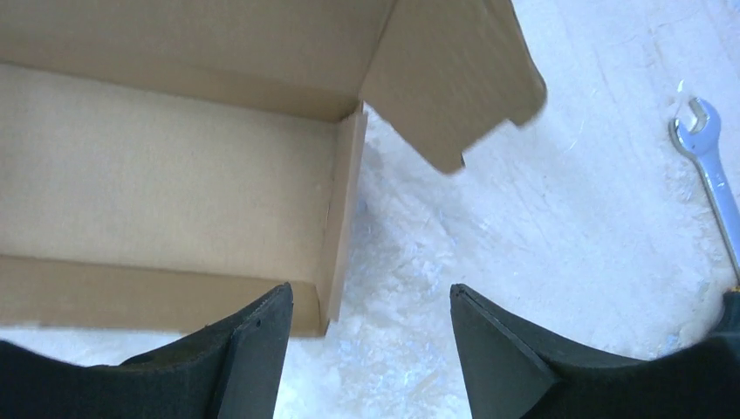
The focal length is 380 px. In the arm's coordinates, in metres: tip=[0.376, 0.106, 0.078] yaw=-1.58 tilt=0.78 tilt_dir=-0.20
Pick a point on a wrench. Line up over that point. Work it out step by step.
Wrench: at (697, 140)
Where the gripper would land: (348, 280)
Error right in the picture ≈ 0.227 m
Error up in the picture ≈ 0.085 m
Picture right, in the arm's axes = (cos(yaw), sin(yaw)) = (cos(-1.58), sin(-1.58)) = (-0.009, -1.000)
Picture up, in the arm's axes = (-sin(yaw), cos(yaw)) = (1.000, -0.009)
Move = error right × picture right + error up × picture up = 0.227 × (-0.009, -1.000) + 0.085 × (1.000, -0.009) = (0.083, -0.228) m
Target = tip + move = (0.376, 0.106) + (0.083, -0.228) = (0.459, -0.122) m
Length of the move = √(0.083² + (-0.228)²) = 0.243 m
Lined up already (within 0.02 m)? 0.243 ≥ 0.02, so no
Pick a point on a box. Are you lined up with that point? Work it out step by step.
Box: at (183, 120)
Where the gripper would land: (348, 280)
Error right in the picture ≈ -0.085 m
Error up in the picture ≈ 0.084 m
Picture right, in the arm's axes = (cos(yaw), sin(yaw)) = (cos(-1.58), sin(-1.58)) = (-0.009, -1.000)
Picture up, in the arm's axes = (-sin(yaw), cos(yaw)) = (1.000, -0.009)
Move = error right × picture right + error up × picture up = -0.085 × (-0.009, -1.000) + 0.084 × (1.000, -0.009) = (0.085, 0.084) m
Target = tip + move = (0.376, 0.106) + (0.085, 0.084) = (0.461, 0.190) m
Length of the move = √(0.085² + 0.084²) = 0.120 m
Lined up (within 0.02 m)? 0.120 ≥ 0.02, so no
